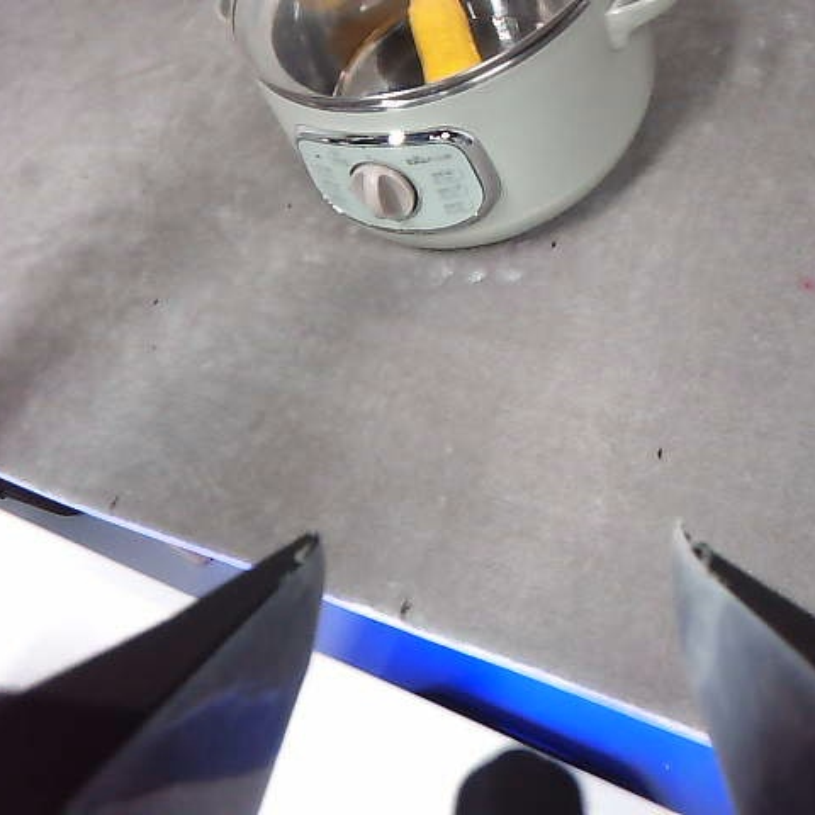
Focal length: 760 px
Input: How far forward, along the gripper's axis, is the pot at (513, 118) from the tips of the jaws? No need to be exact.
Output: 13in more.
